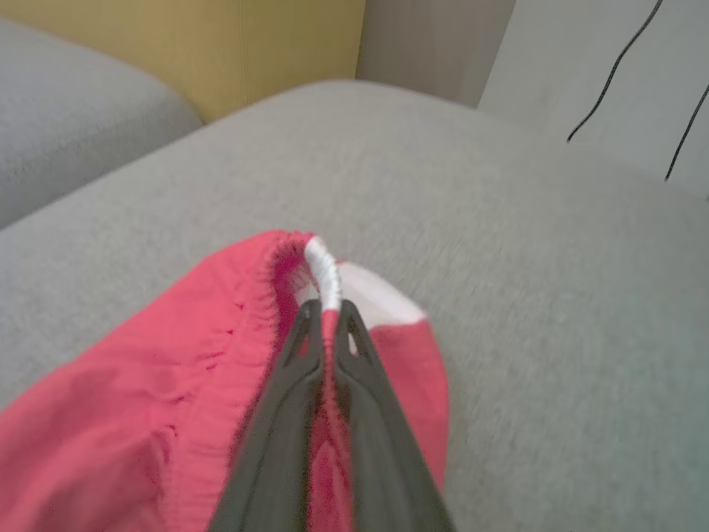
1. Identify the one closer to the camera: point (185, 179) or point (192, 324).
That's point (192, 324).
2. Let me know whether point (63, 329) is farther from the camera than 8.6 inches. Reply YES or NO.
NO
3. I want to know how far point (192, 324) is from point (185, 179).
Looks like 5.1 inches.
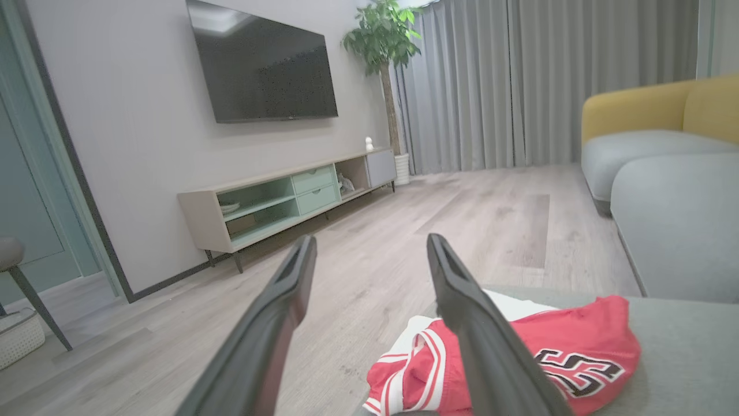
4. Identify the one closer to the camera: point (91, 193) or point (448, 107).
That's point (91, 193).
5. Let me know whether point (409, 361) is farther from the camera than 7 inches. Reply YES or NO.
YES
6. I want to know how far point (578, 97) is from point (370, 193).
Looks like 94.5 inches.
